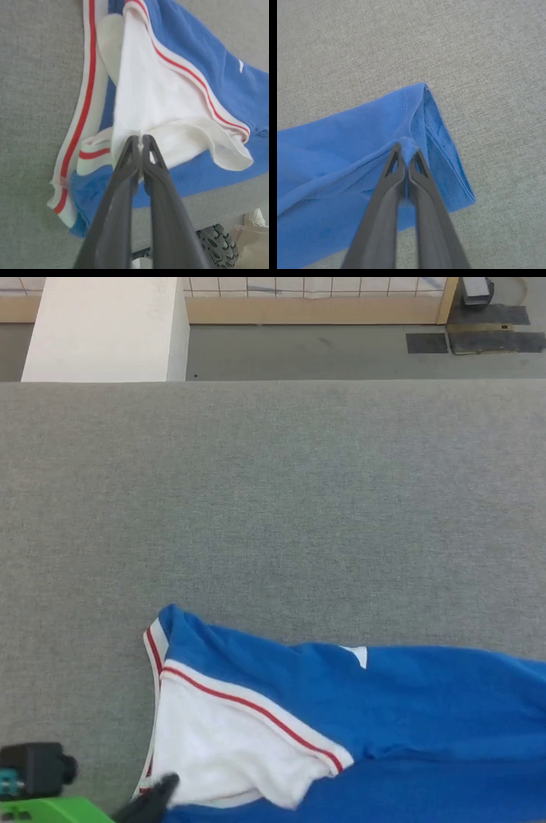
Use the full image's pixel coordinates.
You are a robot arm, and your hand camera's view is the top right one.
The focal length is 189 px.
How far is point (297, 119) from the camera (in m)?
0.183
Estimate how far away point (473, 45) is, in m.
0.156
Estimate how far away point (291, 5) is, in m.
0.238
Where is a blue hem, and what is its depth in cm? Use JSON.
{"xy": [422, 120], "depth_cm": 12.6}
